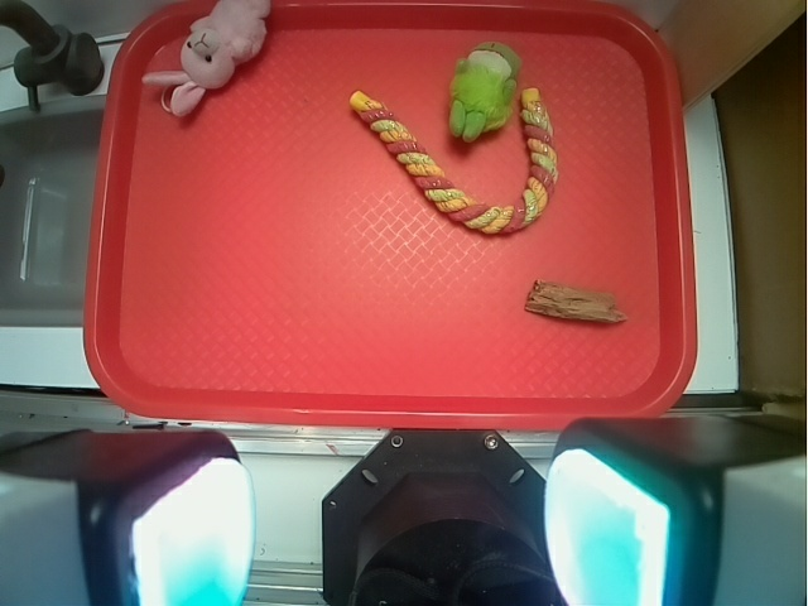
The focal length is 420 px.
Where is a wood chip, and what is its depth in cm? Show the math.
Location: (573, 303)
Edge pixels: (528, 295), (625, 314)
Apparent size = √((625 - 528)² + (314 - 295)²) = 99 px
Real size ≈ 6.8 cm
Depth = focal length × real size / apparent size = 420 × 6.8 / 99 = 28.8 cm
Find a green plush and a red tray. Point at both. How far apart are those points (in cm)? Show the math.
Green plush: at (484, 91), depth ≈ 26.9 cm
Red tray: at (277, 316), depth ≈ 28.8 cm
Offset in the image plane ≈ 20.4 cm
Depth offset = 28.8 - 26.9 = 1.9 cm
Straight-line distance = √(offset in the image plane² + depth offset²) = √(20.4² + 1.9²) = 20.5 cm
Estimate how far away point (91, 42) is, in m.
0.303
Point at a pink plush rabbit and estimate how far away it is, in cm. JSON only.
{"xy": [207, 49], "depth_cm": 28.2}
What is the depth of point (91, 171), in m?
0.310
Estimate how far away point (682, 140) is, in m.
0.279
